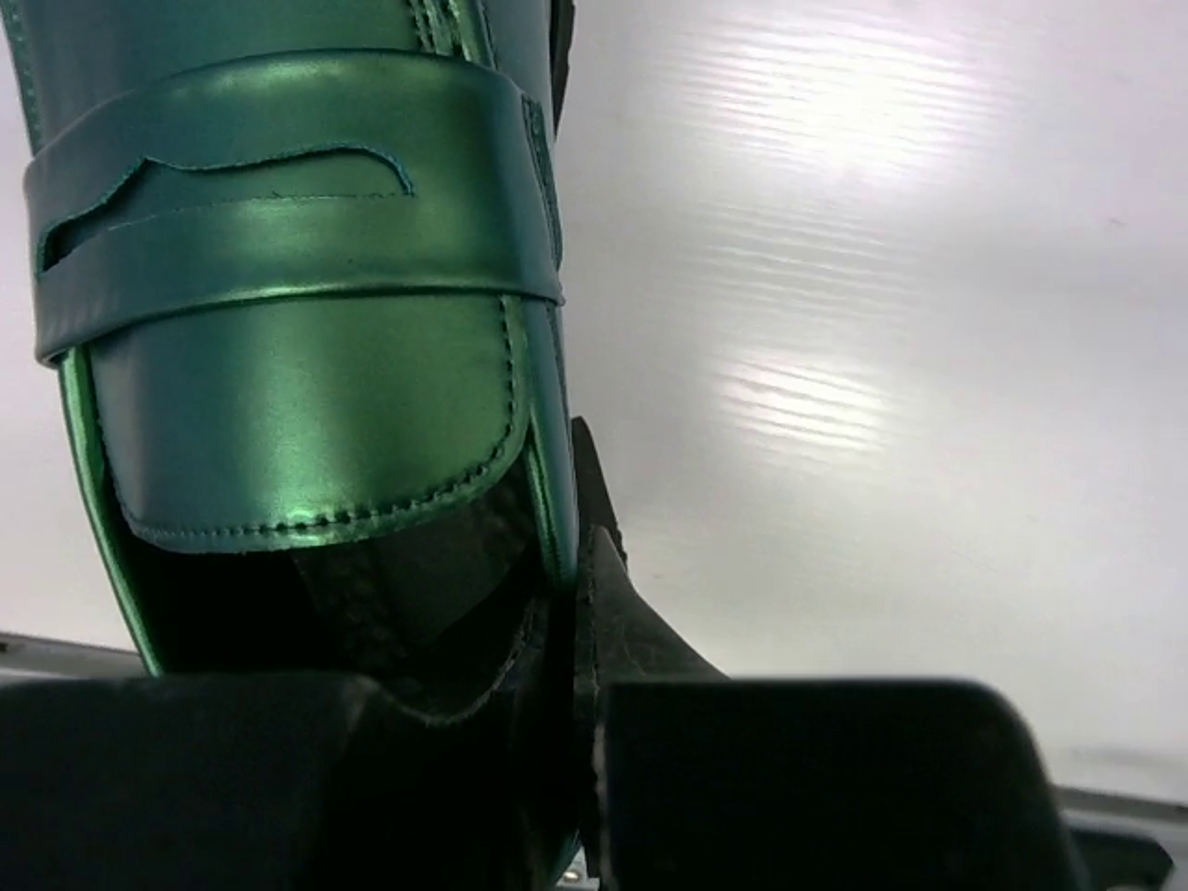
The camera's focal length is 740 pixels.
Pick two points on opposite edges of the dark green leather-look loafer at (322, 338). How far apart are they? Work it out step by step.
Physical size: about 7.6 cm
Opposite edges: (37, 343), (558, 335)
Size in pixels = sqrt((558 - 37)^2 + (343 - 335)^2) = 521 px
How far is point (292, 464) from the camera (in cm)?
9.4
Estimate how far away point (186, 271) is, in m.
0.093
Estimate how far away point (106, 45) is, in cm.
9.6
